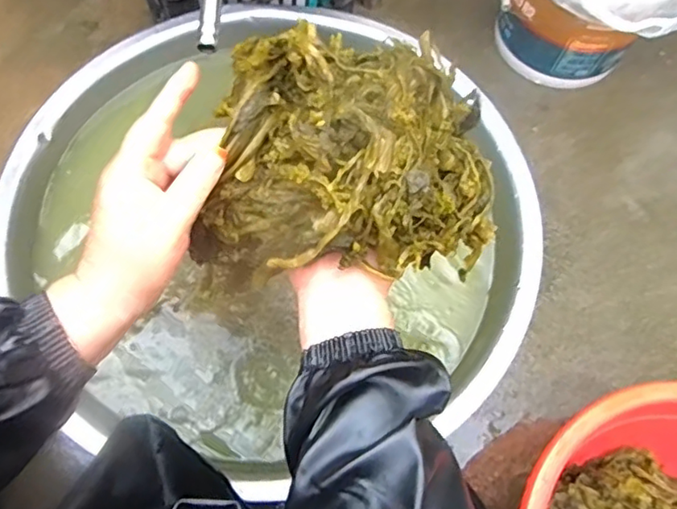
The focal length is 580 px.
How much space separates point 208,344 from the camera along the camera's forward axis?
69.4cm

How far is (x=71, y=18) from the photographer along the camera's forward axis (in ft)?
3.34

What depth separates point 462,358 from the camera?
70.4 centimetres

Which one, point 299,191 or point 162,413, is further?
point 162,413

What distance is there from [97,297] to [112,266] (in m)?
0.02

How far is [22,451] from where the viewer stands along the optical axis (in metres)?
0.34

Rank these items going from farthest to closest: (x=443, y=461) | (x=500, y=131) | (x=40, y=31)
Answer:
(x=40, y=31)
(x=500, y=131)
(x=443, y=461)

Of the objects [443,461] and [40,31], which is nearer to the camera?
[443,461]

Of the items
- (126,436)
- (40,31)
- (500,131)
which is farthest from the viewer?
(40,31)

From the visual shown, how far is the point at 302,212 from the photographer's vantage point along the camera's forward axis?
383 millimetres

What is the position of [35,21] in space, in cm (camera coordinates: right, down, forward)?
(-55.4, -42.5, 101.2)

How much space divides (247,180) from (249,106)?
47 millimetres

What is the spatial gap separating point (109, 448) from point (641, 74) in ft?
3.41

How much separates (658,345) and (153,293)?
76.7cm

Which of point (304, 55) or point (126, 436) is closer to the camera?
point (304, 55)

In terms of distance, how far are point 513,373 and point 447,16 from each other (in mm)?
657

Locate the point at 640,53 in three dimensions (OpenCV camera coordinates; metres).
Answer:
(0.550, -0.369, 1.070)

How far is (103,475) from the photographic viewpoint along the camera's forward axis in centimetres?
47.1

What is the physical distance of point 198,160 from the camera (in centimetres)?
35.8

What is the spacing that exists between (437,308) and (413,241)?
380mm

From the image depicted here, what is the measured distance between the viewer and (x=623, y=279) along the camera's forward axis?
89.2cm

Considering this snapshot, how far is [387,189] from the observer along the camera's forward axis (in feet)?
1.18

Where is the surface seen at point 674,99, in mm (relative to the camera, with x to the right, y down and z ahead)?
(587, -273, 1034)
